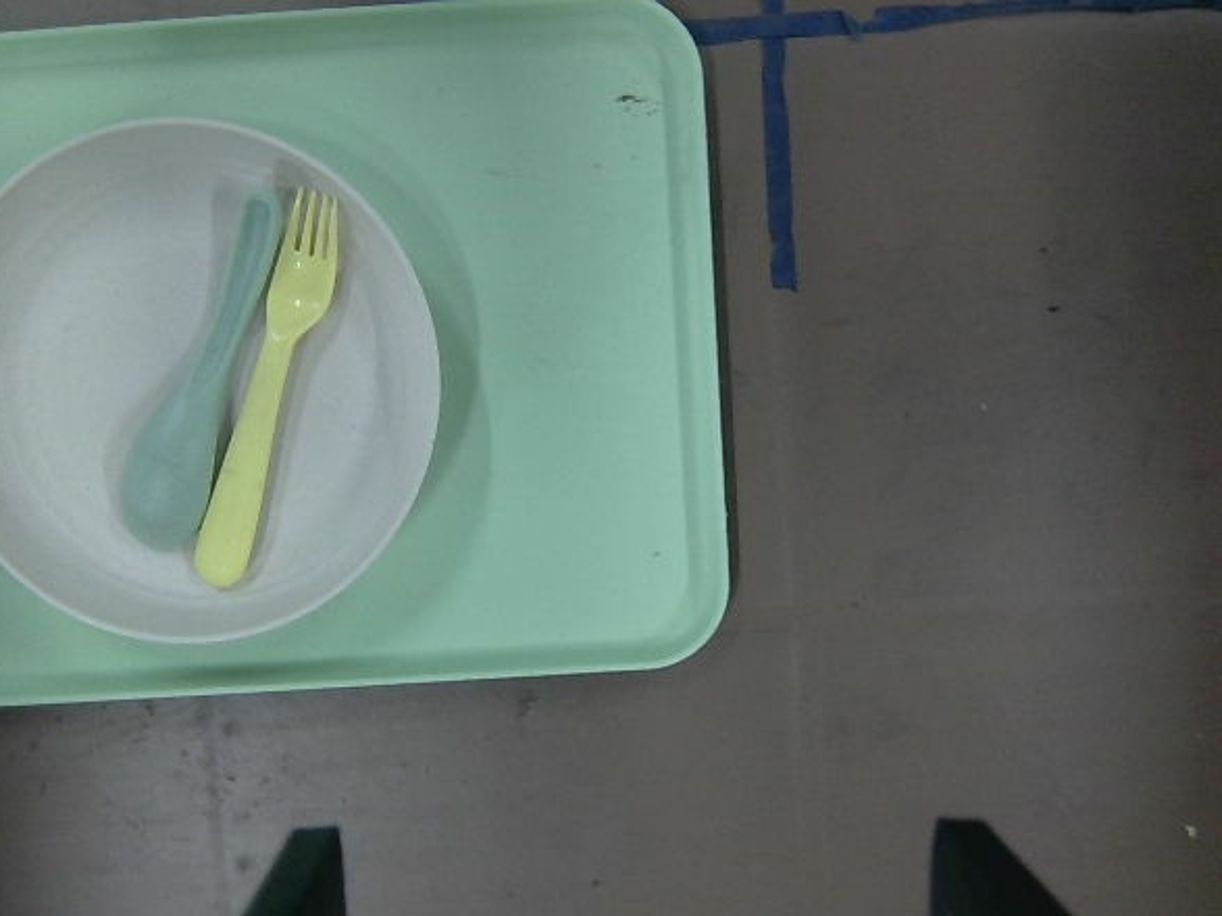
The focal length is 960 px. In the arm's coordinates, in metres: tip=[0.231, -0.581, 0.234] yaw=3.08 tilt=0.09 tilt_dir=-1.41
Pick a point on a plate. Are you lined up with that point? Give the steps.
Plate: pixel (82, 280)
Spot straight below the gripper: (604, 640)
Error right in the picture ~ -0.201 m
Error up in the picture ~ 0.146 m
Picture right, in the arm's axes = (cos(yaw), sin(yaw)) = (cos(3.08), sin(3.08)) = (-0.998, 0.062)
Picture up, in the arm's axes = (-sin(yaw), cos(yaw)) = (-0.062, -0.998)
Move = error right * picture right + error up * picture up = -0.201 * (-0.998, 0.062) + 0.146 * (-0.062, -0.998) = (0.192, -0.158) m
New position = tip + move = (0.231, -0.581) + (0.192, -0.158) = (0.423, -0.739) m
Length of the move = sqrt(0.192**2 + (-0.158)**2) = 0.249 m
Lined up (within 0.02 m)? 0.249 >= 0.02, so no
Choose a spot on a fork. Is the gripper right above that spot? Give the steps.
Fork: pixel (298, 300)
Spot straight below the gripper: (604, 640)
Error right in the picture ~ -0.114 m
Error up in the picture ~ 0.134 m
Picture right, in the arm's axes = (cos(yaw), sin(yaw)) = (cos(3.08), sin(3.08)) = (-0.998, 0.062)
Picture up, in the arm's axes = (-sin(yaw), cos(yaw)) = (-0.062, -0.998)
Move = error right * picture right + error up * picture up = -0.114 * (-0.998, 0.062) + 0.134 * (-0.062, -0.998) = (0.105, -0.141) m
New position = tip + move = (0.231, -0.581) + (0.105, -0.141) = (0.336, -0.722) m
Length of the move = sqrt(0.105**2 + (-0.141)**2) = 0.176 m
Lined up (within 0.02 m)? 0.176 >= 0.02, so no
